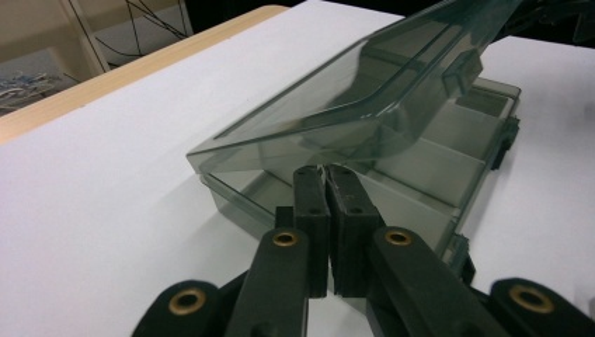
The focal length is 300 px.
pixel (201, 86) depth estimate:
32 centimetres
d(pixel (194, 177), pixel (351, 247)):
18 centimetres
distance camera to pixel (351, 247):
7 centimetres
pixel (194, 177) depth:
22 centimetres
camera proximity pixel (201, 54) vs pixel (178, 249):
pixel (178, 249)
